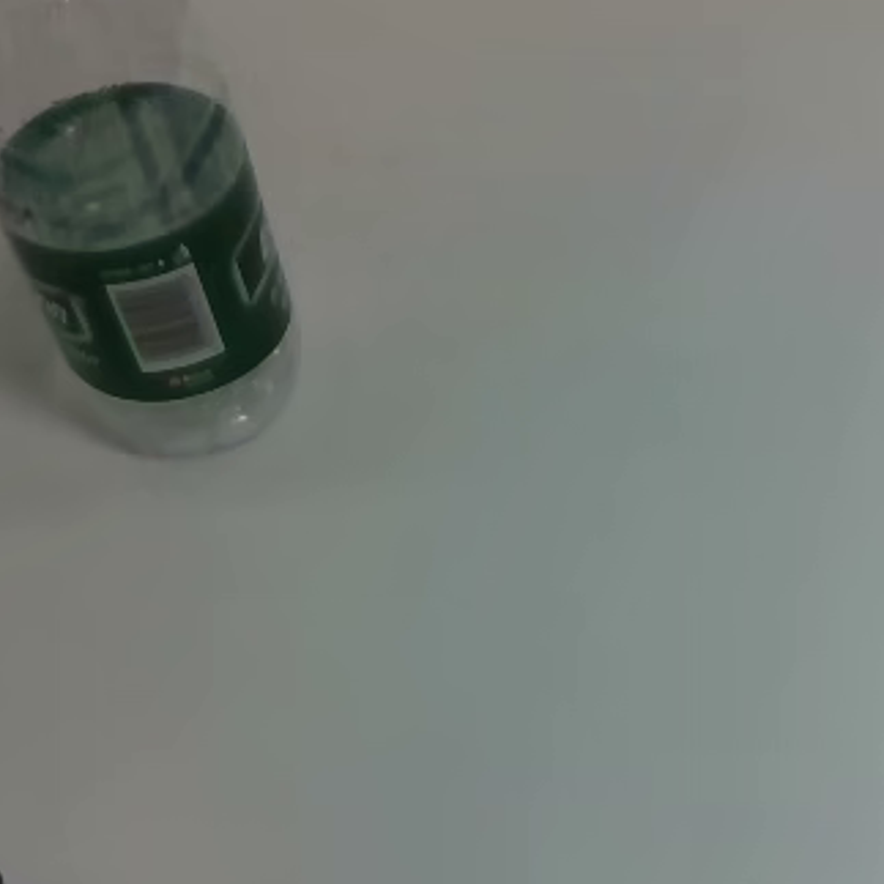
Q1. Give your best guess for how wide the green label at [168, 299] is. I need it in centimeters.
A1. About 5.5 centimeters, judging by the image.

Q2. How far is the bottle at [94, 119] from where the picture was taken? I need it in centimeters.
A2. Roughly 35.8 centimeters.

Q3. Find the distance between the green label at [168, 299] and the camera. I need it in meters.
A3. Close to 0.389 meters.

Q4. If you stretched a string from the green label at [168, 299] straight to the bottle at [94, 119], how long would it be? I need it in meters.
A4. About 0.046 meters, straight-line.

